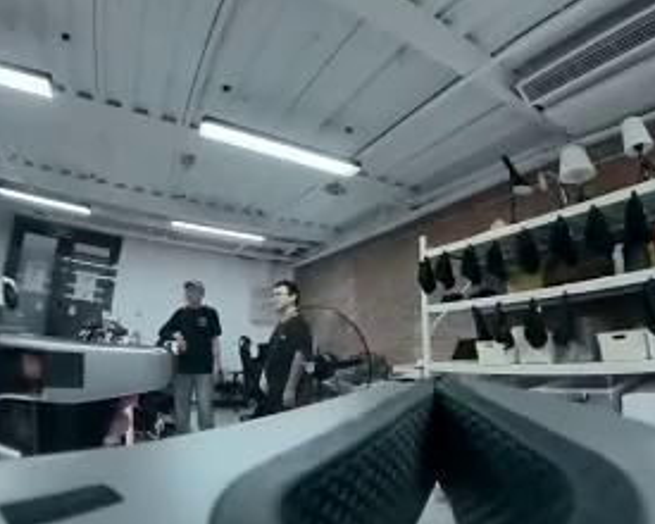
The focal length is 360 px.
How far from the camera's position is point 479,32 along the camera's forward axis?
1.803 m

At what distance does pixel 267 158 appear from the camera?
12.356 feet

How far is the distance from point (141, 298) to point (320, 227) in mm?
3114

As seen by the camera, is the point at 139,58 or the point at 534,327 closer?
the point at 534,327

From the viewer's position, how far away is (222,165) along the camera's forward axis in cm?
404.5

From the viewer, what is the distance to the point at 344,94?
8.698 feet

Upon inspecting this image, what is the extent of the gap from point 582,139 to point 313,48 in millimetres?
2104

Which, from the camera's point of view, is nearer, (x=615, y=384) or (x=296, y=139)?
(x=615, y=384)

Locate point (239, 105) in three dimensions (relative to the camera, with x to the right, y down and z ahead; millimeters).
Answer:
(-795, -1286, 2966)

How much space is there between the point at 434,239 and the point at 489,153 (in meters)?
1.173

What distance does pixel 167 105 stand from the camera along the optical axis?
304.6cm

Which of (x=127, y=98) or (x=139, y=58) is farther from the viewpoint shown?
(x=127, y=98)

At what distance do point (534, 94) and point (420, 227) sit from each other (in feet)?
8.004

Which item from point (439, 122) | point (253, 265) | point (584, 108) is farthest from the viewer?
point (253, 265)

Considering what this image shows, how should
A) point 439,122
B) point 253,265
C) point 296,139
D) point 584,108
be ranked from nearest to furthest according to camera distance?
1. point 584,108
2. point 439,122
3. point 296,139
4. point 253,265

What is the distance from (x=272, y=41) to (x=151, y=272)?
4836 millimetres

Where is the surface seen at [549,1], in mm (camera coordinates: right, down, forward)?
(1171, -1480, 1435)

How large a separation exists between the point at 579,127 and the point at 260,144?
2403 mm

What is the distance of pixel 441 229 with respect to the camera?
3.854 metres

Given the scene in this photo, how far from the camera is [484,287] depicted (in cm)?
246.0

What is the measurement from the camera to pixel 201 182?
4.599 m

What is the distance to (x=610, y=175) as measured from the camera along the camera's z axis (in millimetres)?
2040

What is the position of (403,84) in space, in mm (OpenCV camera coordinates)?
(516, -1315, 2429)
